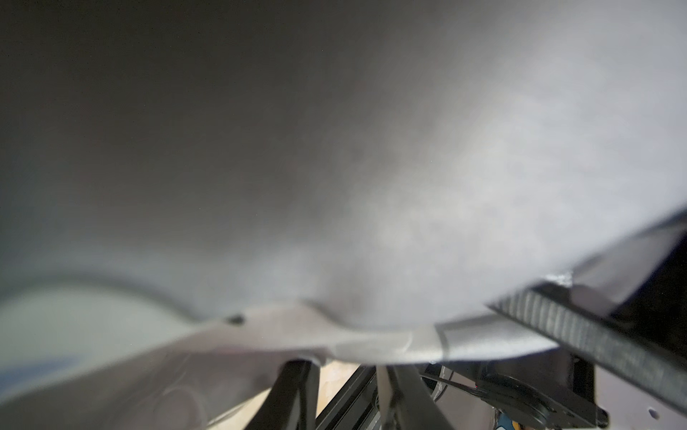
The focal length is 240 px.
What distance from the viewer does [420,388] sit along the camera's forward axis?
0.068m

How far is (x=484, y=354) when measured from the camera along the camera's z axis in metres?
0.069

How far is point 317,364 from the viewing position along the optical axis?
3.22 inches

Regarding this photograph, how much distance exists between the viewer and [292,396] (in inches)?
2.57

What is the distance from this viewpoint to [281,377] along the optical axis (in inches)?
2.85

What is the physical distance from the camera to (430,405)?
6.2 cm
